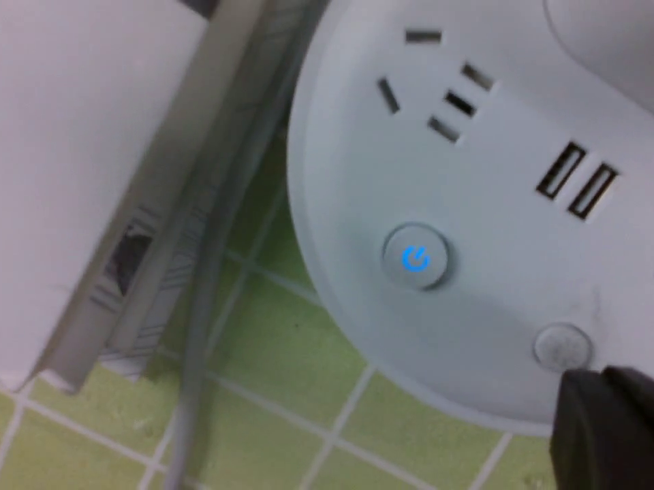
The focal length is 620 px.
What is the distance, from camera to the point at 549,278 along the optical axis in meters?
0.143

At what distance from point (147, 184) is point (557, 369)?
0.109 m

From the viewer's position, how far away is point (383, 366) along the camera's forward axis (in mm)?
160

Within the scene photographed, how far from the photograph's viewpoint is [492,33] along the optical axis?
0.427ft

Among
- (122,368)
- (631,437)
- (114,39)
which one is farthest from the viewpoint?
(122,368)

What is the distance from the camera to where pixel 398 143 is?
140 mm

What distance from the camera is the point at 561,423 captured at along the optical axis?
0.335ft

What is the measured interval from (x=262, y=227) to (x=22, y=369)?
71 mm

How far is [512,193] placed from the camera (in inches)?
5.47

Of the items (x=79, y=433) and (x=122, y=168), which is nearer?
(x=122, y=168)

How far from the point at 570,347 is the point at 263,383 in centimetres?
9.6

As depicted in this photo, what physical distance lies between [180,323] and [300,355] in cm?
3.8

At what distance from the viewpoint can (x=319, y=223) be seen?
150mm

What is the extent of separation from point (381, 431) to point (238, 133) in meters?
0.102

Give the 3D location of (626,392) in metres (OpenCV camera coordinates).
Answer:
(0.048, 0.024, 0.096)

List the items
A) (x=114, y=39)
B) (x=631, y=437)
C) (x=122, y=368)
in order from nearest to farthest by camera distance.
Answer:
(x=631, y=437) → (x=114, y=39) → (x=122, y=368)

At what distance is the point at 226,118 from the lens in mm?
159

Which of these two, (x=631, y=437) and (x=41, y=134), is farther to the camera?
(x=41, y=134)

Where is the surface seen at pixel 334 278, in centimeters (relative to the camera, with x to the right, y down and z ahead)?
(0.2, 0.8, 15.4)

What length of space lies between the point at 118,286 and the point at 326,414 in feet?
0.247

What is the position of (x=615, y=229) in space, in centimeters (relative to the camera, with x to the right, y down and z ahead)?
(6.6, -0.4, 13.8)

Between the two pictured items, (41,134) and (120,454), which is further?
(120,454)

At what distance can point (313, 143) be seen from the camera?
0.478ft
